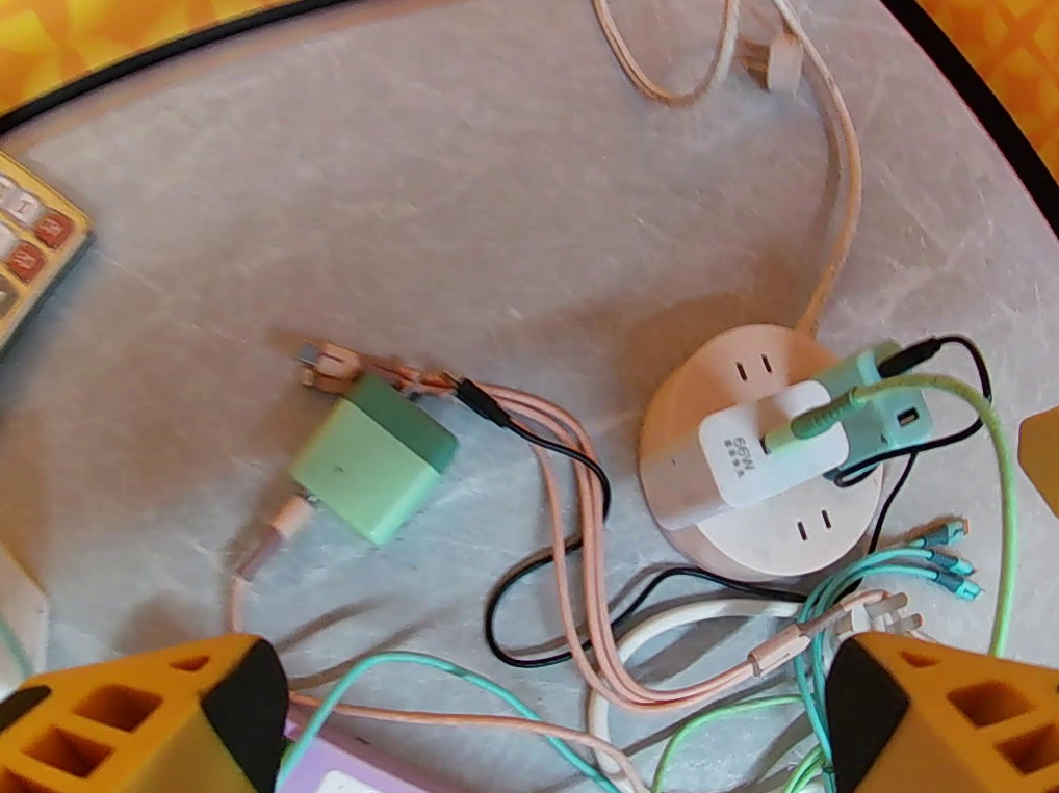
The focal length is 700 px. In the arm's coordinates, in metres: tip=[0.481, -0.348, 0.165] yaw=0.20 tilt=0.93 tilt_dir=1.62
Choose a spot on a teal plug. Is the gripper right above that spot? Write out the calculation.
Teal plug: pixel (377, 456)
Where the gripper would land: (417, 637)
Gap right in the image ≈ -0.017 m
Gap up in the image ≈ 0.059 m
Image right, in the arm's axes = (cos(yaw), sin(yaw)) = (cos(0.20), sin(0.20)) = (0.980, 0.199)
Image up, in the arm's axes = (-sin(yaw), cos(yaw)) = (-0.199, 0.980)
Move = gap right × image right + gap up × image up = -0.017 × (0.980, 0.199) + 0.059 × (-0.199, 0.980) = (-0.028, 0.054) m
Goal = tip + move = (0.481, -0.348) + (-0.028, 0.054) = (0.453, -0.294) m
Length of the move = √((-0.028)² + 0.054²) = 0.061 m
Lined up (within 0.02 m)? 0.061 ≥ 0.02, so no
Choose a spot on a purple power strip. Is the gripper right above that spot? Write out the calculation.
Purple power strip: pixel (340, 770)
Where the gripper would land: (417, 637)
Gap right in the image ≈ -0.027 m
Gap up in the image ≈ -0.047 m
Image right, in the arm's axes = (cos(yaw), sin(yaw)) = (cos(0.20), sin(0.20)) = (0.980, 0.199)
Image up, in the arm's axes = (-sin(yaw), cos(yaw)) = (-0.199, 0.980)
Move = gap right × image right + gap up × image up = -0.027 × (0.980, 0.199) + (-0.047) × (-0.199, 0.980) = (-0.017, -0.051) m
Goal = tip + move = (0.481, -0.348) + (-0.017, -0.051) = (0.464, -0.399) m
Length of the move = √((-0.017)² + (-0.051)²) = 0.054 m
Lined up (within 0.02 m)? 0.054 ≥ 0.02, so no
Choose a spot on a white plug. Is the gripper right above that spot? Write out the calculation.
White plug: pixel (715, 471)
Where the gripper would land: (417, 637)
Gap right in the image ≈ 0.080 m
Gap up in the image ≈ 0.048 m
Image right, in the arm's axes = (cos(yaw), sin(yaw)) = (cos(0.20), sin(0.20)) = (0.980, 0.199)
Image up, in the arm's axes = (-sin(yaw), cos(yaw)) = (-0.199, 0.980)
Move = gap right × image right + gap up × image up = 0.080 × (0.980, 0.199) + 0.048 × (-0.199, 0.980) = (0.069, 0.063) m
Goal = tip + move = (0.481, -0.348) + (0.069, 0.063) = (0.550, -0.285) m
Length of the move = √(0.069² + 0.063²) = 0.093 m
Lined up (within 0.02 m)? 0.093 ≥ 0.02, so no
